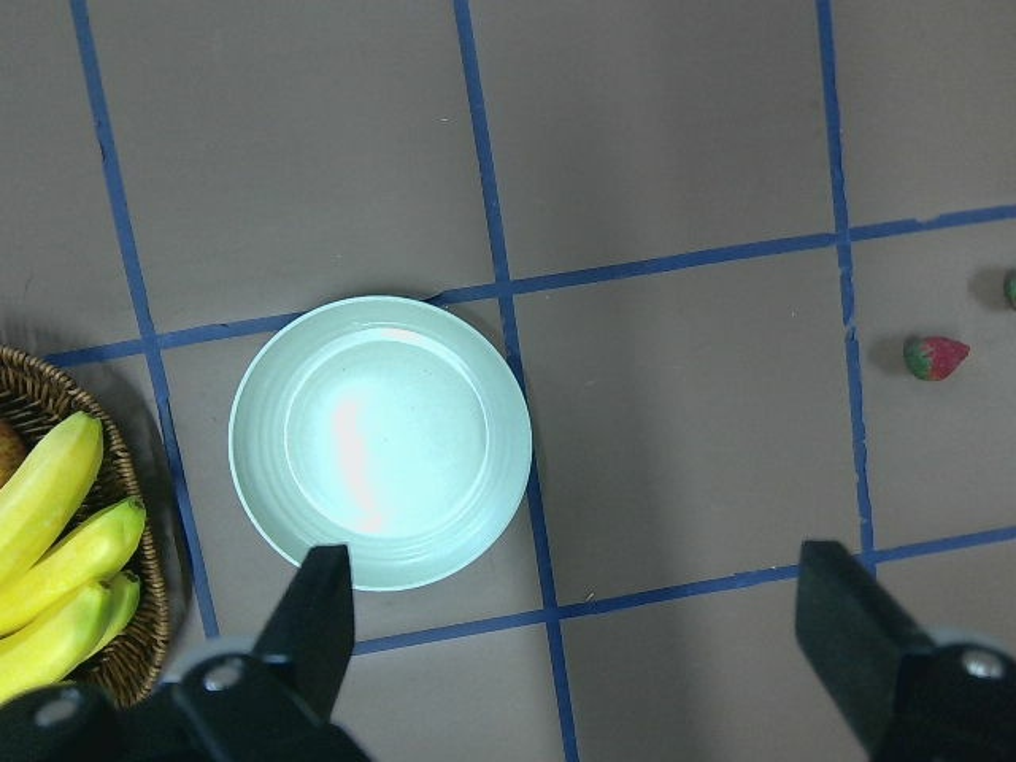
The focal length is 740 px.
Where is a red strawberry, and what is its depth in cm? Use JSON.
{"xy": [932, 357], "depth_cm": 50.2}
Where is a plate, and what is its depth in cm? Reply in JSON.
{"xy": [383, 435], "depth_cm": 50.3}
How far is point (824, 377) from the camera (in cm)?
52.6
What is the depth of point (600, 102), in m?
0.488
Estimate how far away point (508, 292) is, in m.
0.501
